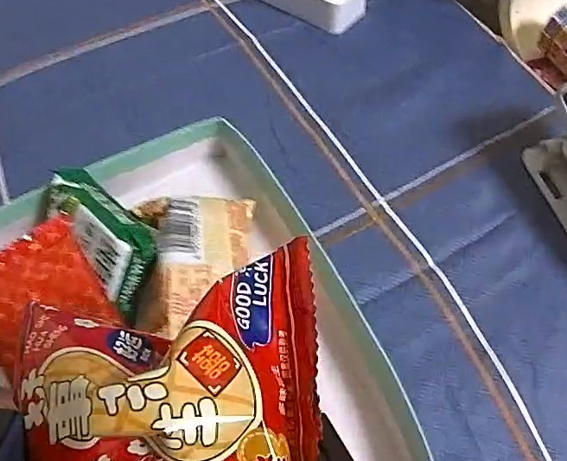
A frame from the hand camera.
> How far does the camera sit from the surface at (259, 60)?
14.8 inches.
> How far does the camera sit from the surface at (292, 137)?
13.2 inches.
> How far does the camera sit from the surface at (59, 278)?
8.3 inches.
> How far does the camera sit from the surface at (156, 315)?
8.9 inches.
